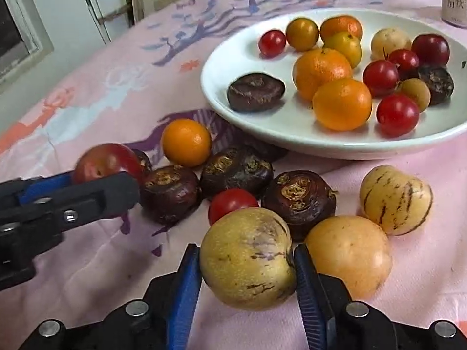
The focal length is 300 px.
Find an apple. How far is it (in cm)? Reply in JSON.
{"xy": [432, 47], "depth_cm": 21.9}
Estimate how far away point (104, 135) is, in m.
0.284
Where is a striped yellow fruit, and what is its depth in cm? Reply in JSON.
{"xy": [394, 199], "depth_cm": 13.0}
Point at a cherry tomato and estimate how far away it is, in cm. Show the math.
Pixel: (234, 199)
Opposite edges: (208, 211), (251, 194)
Apparent span = √((251 - 208)² + (211 - 194)²) = 46 px
Real span ≈ 2.5 cm
Distance = focal length × real span / apparent span = 300 × 2.5 / 46 = 16.3 cm
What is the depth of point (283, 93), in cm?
23.2
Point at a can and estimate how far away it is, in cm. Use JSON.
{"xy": [459, 10], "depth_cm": 31.2}
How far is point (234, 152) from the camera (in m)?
0.193
